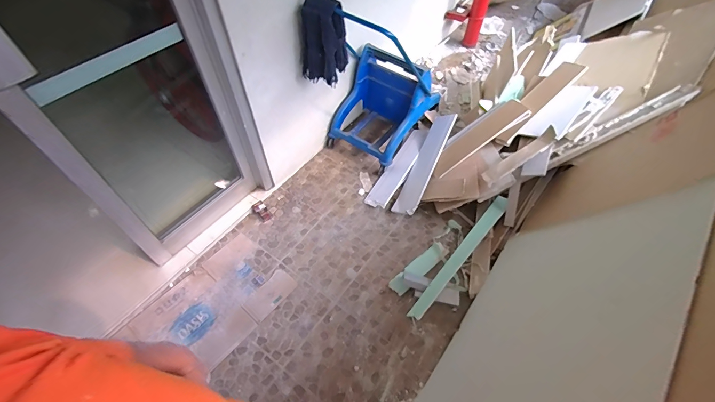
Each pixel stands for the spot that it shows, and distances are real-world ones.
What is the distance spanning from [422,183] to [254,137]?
87.4 centimetres

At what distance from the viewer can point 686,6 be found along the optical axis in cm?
182.8

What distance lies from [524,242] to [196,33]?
1529 mm

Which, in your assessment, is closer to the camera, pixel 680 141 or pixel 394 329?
pixel 680 141

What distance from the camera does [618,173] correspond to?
1.330 m

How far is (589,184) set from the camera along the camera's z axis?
4.813 feet

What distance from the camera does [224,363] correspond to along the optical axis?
1384mm

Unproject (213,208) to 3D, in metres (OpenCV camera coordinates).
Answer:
(-0.705, 0.035, 1.688)

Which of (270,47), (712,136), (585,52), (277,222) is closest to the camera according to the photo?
(712,136)

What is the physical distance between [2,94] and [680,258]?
1671 millimetres

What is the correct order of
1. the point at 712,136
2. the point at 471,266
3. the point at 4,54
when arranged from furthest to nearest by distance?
the point at 471,266 → the point at 712,136 → the point at 4,54

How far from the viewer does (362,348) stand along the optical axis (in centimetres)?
143.0

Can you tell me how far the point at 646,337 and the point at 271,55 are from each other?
59.45 inches

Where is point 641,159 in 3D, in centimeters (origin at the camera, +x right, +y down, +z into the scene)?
(102.0, -14.9, 123.9)

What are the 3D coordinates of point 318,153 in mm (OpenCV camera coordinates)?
(-236, -291, 2101)

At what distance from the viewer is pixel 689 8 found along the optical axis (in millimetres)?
1806

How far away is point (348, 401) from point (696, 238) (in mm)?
1183

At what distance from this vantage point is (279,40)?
57.49 inches

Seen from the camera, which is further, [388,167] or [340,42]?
[388,167]

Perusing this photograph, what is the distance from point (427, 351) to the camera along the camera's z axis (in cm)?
143.0

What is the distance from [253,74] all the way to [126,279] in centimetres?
112.2

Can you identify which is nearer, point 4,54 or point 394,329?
point 4,54

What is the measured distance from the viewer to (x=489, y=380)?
3.724ft
